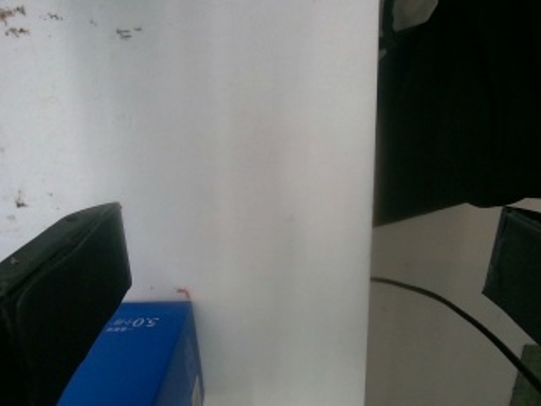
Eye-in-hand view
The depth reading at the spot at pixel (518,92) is 33.1 cm.
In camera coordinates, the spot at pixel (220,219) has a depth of 27.1 cm.
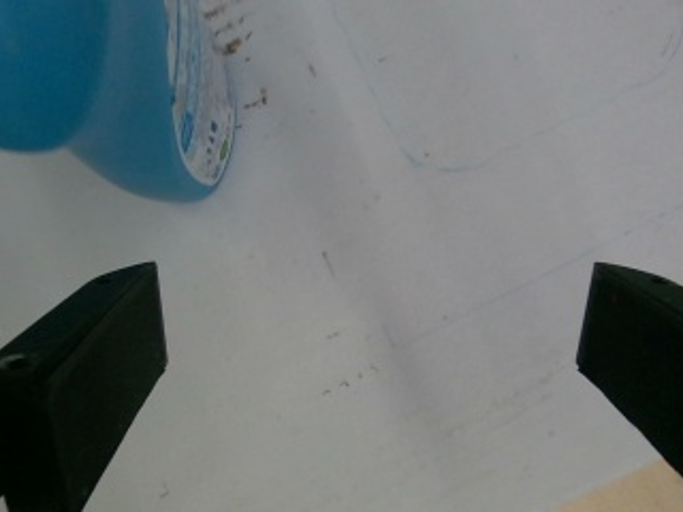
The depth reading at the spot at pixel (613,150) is 26.2 cm.
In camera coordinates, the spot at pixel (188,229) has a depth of 25.5 cm.
